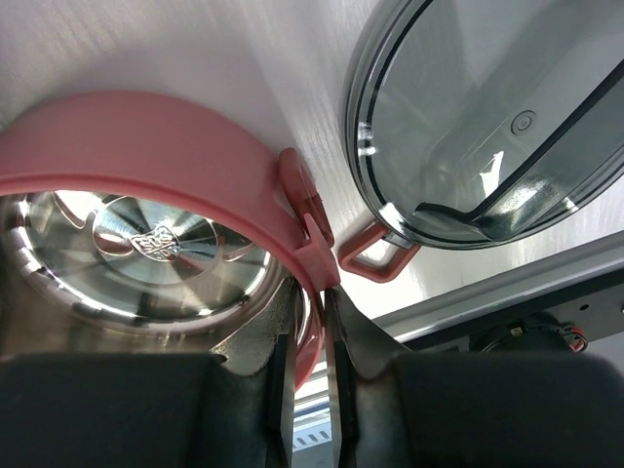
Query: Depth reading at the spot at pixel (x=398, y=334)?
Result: Approximately 10.5 inches
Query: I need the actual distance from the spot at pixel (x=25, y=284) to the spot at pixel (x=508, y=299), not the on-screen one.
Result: Approximately 10.9 inches
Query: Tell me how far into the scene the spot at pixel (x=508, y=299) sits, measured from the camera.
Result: Approximately 10.2 inches
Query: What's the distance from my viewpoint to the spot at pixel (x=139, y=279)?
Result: Approximately 7.5 inches
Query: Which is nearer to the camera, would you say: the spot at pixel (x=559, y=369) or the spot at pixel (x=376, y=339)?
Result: The spot at pixel (x=559, y=369)
